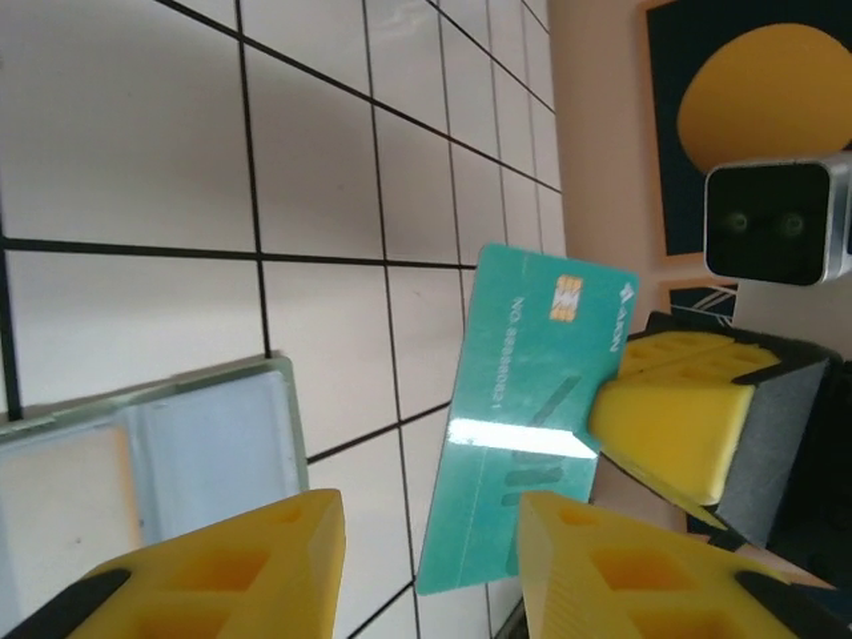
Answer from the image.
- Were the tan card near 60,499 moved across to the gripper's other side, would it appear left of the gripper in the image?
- No.
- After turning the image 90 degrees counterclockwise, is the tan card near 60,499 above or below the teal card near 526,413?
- Below.
